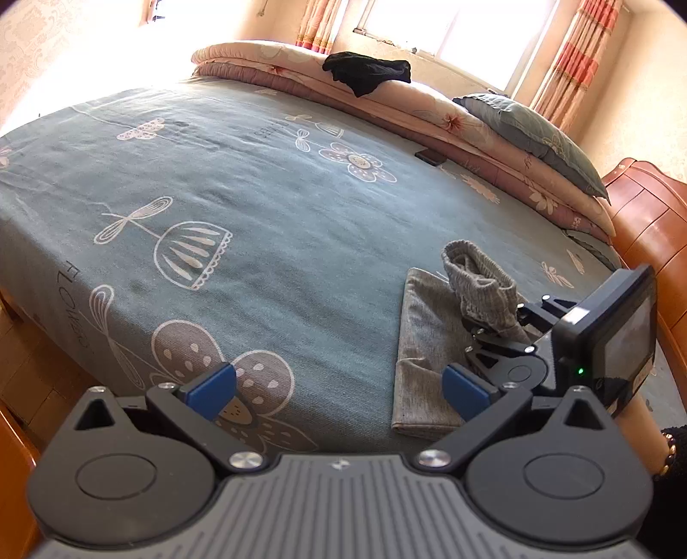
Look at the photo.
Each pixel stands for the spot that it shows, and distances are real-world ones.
Measured point to point, the spot at pixel (300, 71) and the spot at pixel (522, 420) are 1176 mm apart.
The distance between the lens and the spot at pixel (522, 420) is 77 mm.
The z-distance from the camera to the spot at pixel (218, 308) is 280 mm.
The front-to-back separation from the spot at pixel (523, 430) back to the spot at pixel (204, 353) is 164 mm.
The spot at pixel (543, 176) appears at a camera distance of 975 mm.
From where the picture was taken, the spot at pixel (300, 71) is about 919 mm away.
From the look of it, the spot at pixel (436, 144) is 1001 mm from the camera.
